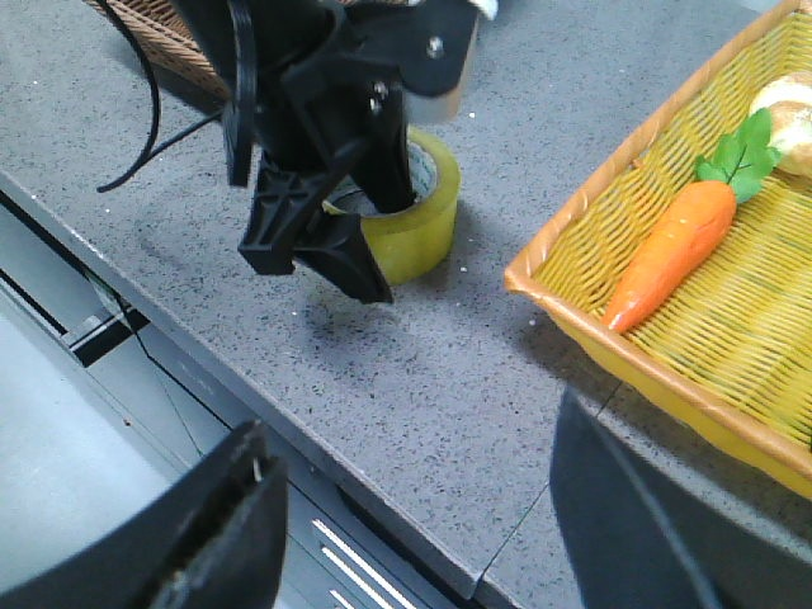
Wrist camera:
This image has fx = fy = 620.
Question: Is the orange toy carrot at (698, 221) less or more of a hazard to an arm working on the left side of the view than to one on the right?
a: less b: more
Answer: a

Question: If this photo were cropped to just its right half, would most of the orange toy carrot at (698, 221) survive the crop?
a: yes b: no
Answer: a

